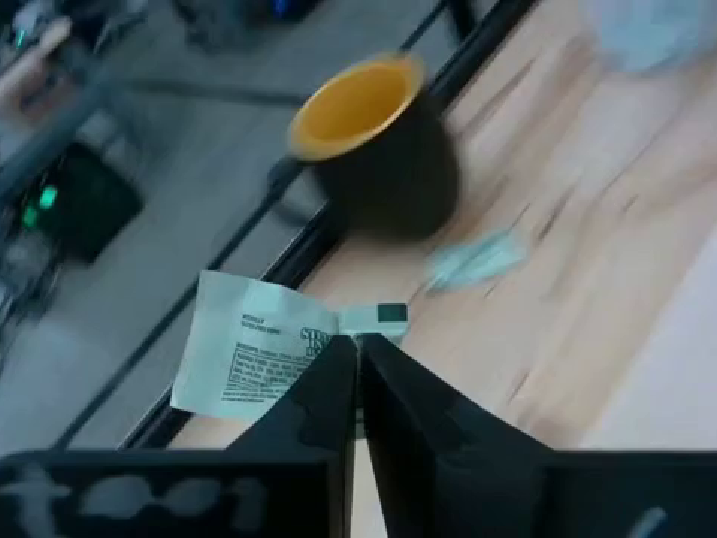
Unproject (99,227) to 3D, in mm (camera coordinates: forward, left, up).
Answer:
(2353, 1320, 210)

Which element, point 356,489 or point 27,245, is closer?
point 356,489

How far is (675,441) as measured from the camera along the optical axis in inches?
8.83

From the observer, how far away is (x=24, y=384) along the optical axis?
1.976m

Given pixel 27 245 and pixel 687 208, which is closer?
pixel 687 208

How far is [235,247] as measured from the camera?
1879 mm

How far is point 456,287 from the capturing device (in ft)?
1.060

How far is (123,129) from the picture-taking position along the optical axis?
266.0cm

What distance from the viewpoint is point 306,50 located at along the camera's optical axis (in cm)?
265.9

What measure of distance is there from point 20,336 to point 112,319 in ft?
2.294

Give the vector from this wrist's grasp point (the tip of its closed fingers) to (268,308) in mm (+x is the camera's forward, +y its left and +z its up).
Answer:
(3, 22, 11)

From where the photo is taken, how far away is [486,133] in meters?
0.402

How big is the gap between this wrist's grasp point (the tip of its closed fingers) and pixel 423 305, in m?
0.220

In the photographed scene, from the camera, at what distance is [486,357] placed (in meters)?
0.286

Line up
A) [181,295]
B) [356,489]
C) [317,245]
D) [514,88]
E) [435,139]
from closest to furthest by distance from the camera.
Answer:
1. [356,489]
2. [435,139]
3. [317,245]
4. [514,88]
5. [181,295]

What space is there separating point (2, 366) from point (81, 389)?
0.718 meters

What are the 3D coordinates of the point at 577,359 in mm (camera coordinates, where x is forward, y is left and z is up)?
(264, -115, -48)

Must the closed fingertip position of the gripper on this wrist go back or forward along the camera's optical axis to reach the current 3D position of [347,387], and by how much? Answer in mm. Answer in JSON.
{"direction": "back", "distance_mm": 32}

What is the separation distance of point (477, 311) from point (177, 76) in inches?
138.84

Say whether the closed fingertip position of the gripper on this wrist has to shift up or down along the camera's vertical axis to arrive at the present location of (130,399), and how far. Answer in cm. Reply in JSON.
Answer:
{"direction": "down", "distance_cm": 44.0}

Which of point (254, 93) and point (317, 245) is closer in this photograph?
point (317, 245)

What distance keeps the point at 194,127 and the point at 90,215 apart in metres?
0.795

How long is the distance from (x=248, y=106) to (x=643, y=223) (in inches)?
100.50

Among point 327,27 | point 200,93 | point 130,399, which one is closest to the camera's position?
point 130,399

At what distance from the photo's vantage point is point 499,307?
30.2 cm

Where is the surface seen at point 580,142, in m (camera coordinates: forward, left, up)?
(0.353, -0.155, 0.089)

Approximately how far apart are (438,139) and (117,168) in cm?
259.4
